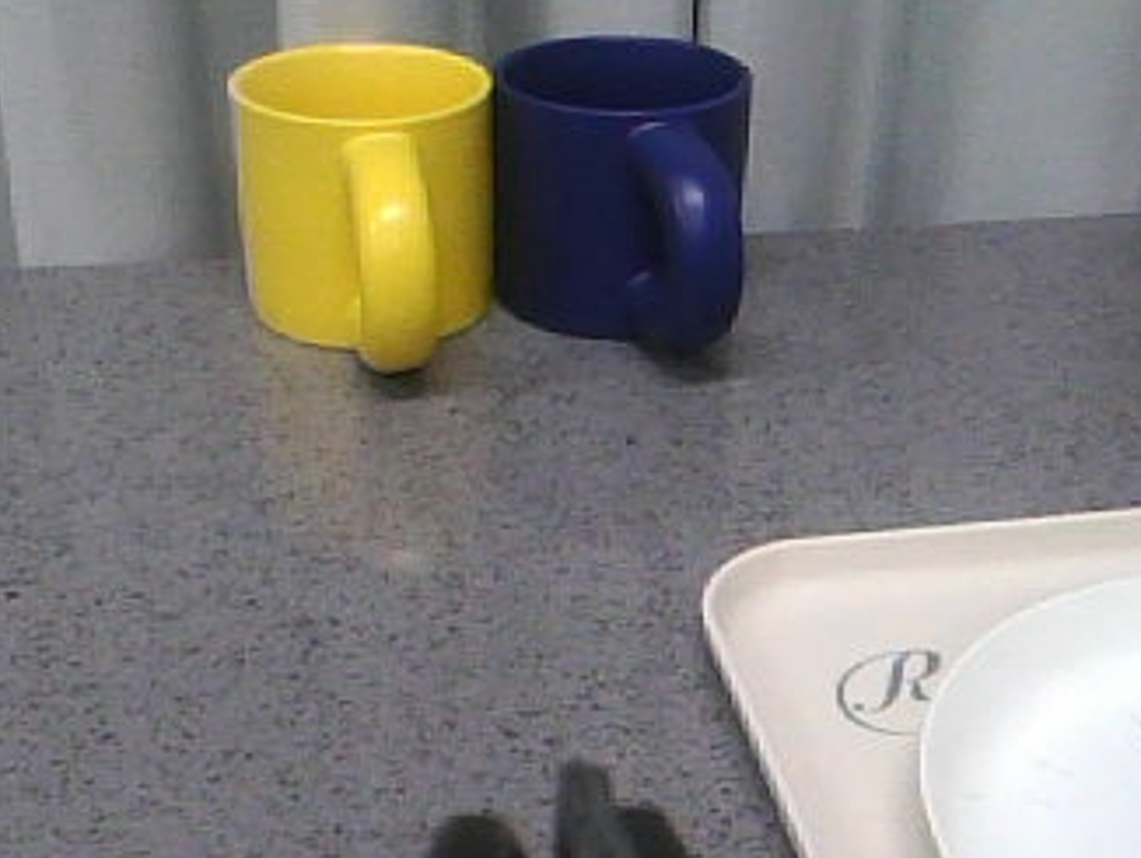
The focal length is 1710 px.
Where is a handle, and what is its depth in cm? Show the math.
Position in the image: (397, 271)
Opposite edges: (384, 133), (402, 371)
Apparent span = √((402 - 384)² + (371 - 133)²) = 239 px
Actual span ≈ 7.4 cm
Distance = focal length × actual span / apparent span = 1710 × 7.4 / 239 = 52.9 cm
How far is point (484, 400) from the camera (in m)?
0.55
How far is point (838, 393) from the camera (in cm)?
55.7
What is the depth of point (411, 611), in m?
0.45
